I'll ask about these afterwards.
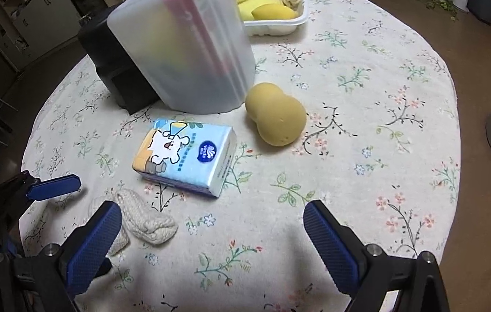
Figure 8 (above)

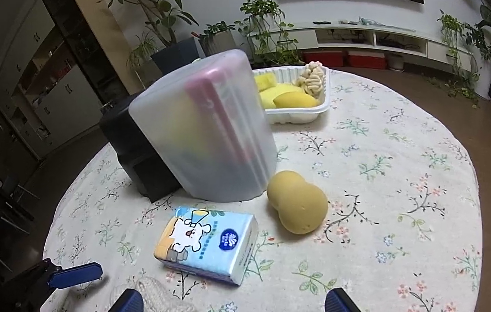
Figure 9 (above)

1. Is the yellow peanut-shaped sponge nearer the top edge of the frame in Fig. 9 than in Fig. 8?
no
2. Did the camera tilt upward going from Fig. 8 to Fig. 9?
yes
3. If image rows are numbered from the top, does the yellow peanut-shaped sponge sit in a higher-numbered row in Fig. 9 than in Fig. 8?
yes
